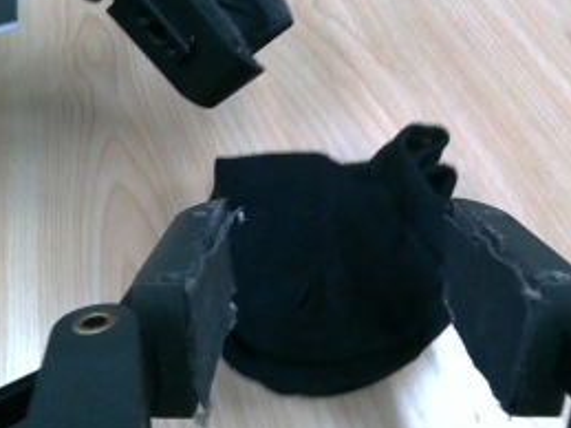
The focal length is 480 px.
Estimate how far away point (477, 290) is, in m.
0.087
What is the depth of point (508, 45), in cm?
22.8
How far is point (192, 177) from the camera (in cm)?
20.0
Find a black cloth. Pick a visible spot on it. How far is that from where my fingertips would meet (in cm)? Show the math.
Where the fingertips would meet: at (336, 248), depth: about 11.2 cm
Black cloth: at (336, 250), depth: about 16.6 cm
Ahead = object depth - fingertip depth = 16.6 - 11.2 = 5.4 cm
Right of the fingertips: about 0.4 cm
Down from the fingertips: about 0.5 cm
Straight-line distance = sqrt(ahead^2 + right^2 + down^2) = sqrt(5.4^2 + 0.4^2 + 0.5^2) = 5.4 cm
